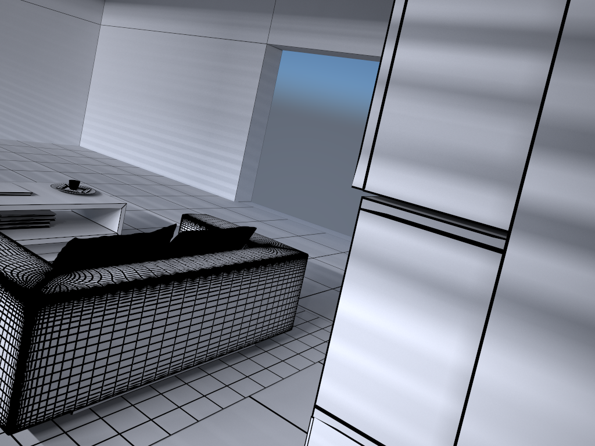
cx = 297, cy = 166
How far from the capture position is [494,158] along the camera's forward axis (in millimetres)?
768

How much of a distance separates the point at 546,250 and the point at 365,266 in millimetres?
368

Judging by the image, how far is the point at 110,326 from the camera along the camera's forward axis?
1.94 meters

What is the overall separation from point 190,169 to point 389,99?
7.06m

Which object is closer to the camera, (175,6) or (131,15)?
(175,6)

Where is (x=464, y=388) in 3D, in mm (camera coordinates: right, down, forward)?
(253, 338, 777)

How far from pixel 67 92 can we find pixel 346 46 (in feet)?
17.6

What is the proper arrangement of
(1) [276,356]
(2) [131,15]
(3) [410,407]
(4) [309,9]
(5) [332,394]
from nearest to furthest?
(3) [410,407] < (5) [332,394] < (1) [276,356] < (4) [309,9] < (2) [131,15]

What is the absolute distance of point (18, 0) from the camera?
26.2 feet

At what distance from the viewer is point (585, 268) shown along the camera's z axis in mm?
533

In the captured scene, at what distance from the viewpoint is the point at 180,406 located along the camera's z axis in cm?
218

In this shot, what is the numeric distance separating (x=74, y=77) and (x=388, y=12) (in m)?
5.83

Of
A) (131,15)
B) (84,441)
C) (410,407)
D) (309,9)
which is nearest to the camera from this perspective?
(410,407)

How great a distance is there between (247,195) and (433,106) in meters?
6.63

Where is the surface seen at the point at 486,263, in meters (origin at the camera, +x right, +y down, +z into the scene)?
(0.28, 0.15, 0.77)

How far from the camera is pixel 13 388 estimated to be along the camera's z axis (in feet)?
5.55

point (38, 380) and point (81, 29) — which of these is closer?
point (38, 380)

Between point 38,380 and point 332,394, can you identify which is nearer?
point 332,394

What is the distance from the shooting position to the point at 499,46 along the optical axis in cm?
77

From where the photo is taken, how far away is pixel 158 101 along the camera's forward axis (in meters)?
8.18

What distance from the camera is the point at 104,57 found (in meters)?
9.05

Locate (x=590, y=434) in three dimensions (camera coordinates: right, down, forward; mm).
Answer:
(300, 274, 524)

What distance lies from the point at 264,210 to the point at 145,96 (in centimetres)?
300
